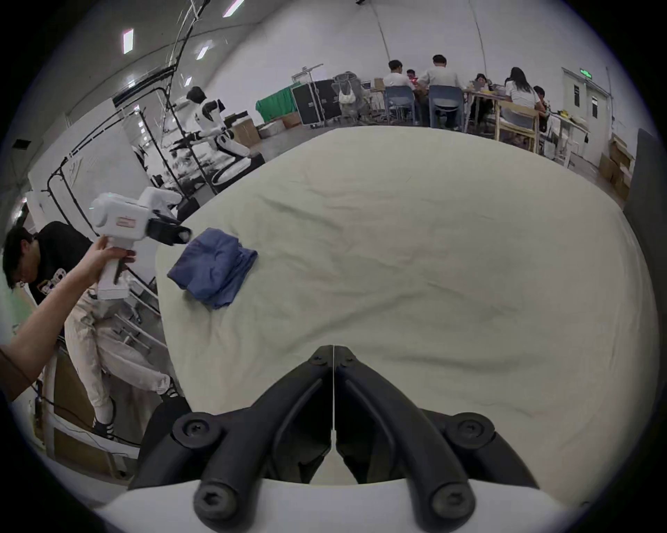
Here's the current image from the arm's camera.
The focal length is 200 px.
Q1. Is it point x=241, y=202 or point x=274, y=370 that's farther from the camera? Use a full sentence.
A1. Of point x=241, y=202 and point x=274, y=370, the one farther from the camera is point x=241, y=202.

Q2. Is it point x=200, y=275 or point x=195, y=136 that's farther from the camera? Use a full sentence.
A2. Of point x=200, y=275 and point x=195, y=136, the one farther from the camera is point x=195, y=136.

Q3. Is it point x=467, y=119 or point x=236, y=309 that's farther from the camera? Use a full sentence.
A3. Of point x=467, y=119 and point x=236, y=309, the one farther from the camera is point x=467, y=119.

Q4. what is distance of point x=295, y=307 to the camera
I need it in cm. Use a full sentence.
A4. The range from the camera to point x=295, y=307 is 31.5 cm.

